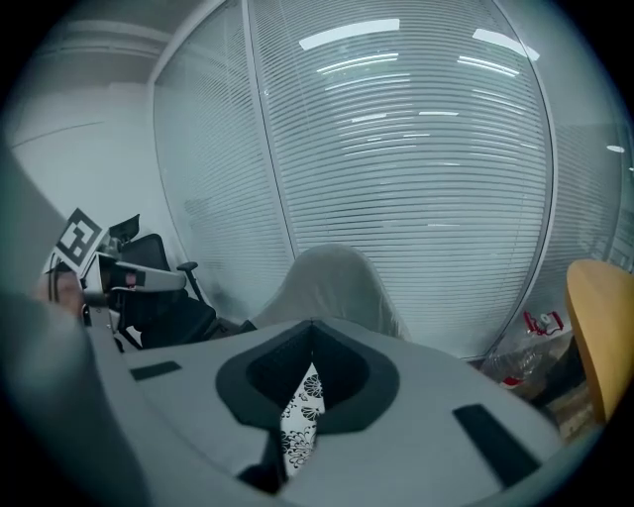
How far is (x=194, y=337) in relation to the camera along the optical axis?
63.1cm

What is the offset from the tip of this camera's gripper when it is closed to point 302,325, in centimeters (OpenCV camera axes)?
(-0.3, -0.3, -1.3)

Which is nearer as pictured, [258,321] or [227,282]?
[258,321]

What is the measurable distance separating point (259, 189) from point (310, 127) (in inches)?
12.66

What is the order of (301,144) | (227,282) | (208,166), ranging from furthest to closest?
(227,282) → (208,166) → (301,144)

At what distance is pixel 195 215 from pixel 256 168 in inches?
25.38

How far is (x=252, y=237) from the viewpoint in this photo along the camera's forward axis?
0.709 m

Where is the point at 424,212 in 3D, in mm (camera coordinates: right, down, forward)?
(329, -119, 397)

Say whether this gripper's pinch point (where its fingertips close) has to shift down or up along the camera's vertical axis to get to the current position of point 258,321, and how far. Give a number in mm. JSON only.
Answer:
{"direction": "down", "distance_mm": 184}

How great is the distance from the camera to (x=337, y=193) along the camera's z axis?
0.481m

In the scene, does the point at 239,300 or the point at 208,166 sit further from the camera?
the point at 239,300

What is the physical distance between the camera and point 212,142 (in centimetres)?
57.2

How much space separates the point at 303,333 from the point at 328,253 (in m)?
0.381

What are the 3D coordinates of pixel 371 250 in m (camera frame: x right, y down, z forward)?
(0.192, -0.003, 0.511)

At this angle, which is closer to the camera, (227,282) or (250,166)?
(250,166)

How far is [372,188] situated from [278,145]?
376 mm

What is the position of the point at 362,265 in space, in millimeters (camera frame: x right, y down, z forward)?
(128, 43, 418)

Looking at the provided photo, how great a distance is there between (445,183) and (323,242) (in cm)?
45.4

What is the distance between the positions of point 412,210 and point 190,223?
1.322m

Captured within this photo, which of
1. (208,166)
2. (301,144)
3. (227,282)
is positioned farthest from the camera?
(227,282)

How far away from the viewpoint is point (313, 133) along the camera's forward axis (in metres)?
0.423

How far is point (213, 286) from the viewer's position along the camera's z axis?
1.109 meters

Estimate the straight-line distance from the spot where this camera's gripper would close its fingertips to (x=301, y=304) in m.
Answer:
0.438

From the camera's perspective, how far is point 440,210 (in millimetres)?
373

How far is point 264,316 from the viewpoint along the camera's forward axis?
1.555 ft

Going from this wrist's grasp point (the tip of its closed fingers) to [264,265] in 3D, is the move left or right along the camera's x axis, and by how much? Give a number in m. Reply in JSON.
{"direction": "left", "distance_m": 0.266}

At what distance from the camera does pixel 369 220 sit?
1.562ft
